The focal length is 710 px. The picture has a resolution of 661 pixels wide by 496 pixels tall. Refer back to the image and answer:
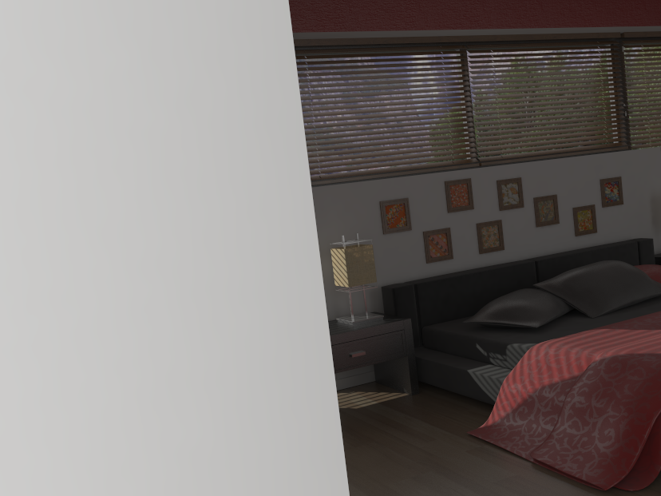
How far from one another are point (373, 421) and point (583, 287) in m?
1.45

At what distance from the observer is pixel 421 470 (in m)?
2.84

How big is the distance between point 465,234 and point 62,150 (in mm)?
4292

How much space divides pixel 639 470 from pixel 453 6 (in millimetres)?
3158

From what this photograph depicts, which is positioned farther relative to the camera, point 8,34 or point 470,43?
point 470,43

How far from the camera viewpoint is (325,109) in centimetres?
442

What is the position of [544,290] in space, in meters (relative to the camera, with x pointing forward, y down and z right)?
(4.11, 0.24, 1.24)

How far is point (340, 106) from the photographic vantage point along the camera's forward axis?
448 cm

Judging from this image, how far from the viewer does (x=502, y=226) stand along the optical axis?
470 cm

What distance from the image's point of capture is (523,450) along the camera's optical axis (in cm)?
288

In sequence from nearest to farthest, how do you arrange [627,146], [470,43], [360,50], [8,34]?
[8,34] < [360,50] < [470,43] < [627,146]

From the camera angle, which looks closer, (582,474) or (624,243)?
(582,474)

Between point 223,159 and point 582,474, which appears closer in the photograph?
point 223,159

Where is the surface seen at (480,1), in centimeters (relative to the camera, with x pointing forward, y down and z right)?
(472, -162, 98)

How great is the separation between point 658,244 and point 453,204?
1.86 m

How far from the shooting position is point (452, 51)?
4857 mm

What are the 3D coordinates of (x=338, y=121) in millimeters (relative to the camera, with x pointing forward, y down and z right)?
(4538, -803, 52)

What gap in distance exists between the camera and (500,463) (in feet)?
9.23

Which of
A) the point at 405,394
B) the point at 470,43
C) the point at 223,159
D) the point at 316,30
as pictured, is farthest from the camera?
the point at 470,43

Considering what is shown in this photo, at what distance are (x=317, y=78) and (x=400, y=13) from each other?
2.15ft

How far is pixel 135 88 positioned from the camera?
0.41 meters

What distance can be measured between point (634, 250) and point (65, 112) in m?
5.10

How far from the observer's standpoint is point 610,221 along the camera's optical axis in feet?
16.8
